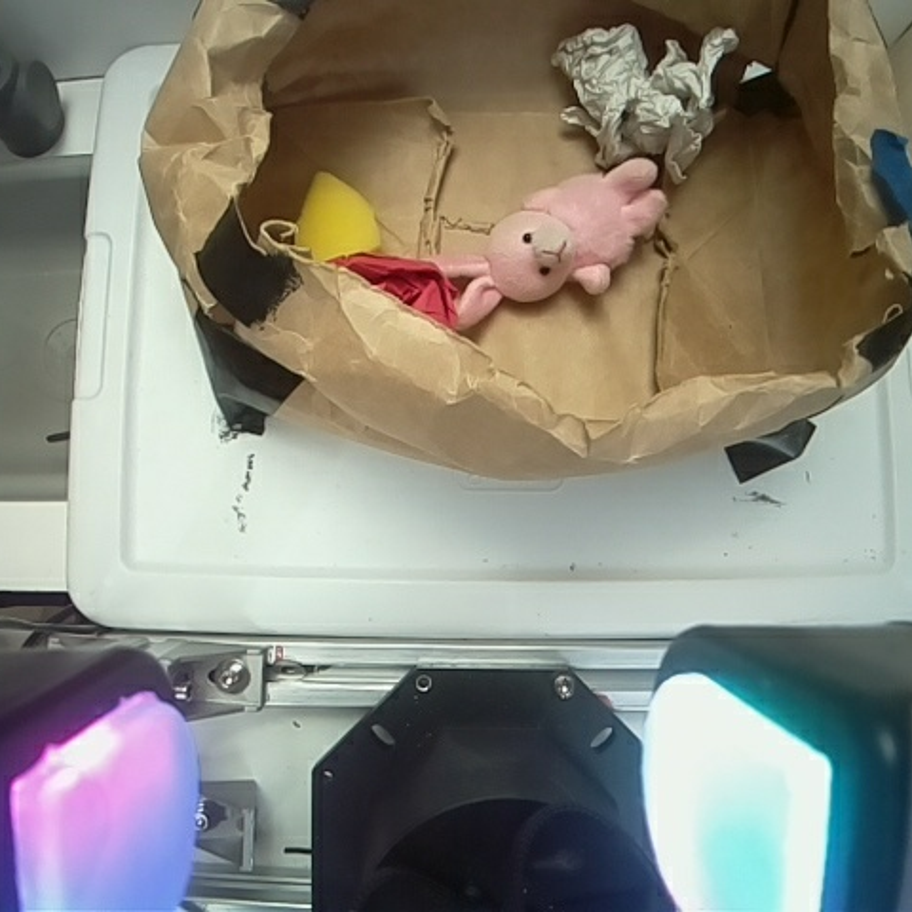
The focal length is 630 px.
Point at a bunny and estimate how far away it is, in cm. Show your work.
Location: (574, 228)
Edge pixels: (471, 281), (666, 203)
Size in pixels = sqrt((666 - 471)**2 + (281 - 203)**2) = 210 px
True size ~ 8.8 cm
Depth = focal length * true size / size in pixels = 630 * 8.8 / 210 = 26.4 cm
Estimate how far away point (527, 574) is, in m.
0.276
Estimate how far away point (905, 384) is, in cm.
28.2
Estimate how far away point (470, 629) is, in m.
0.274
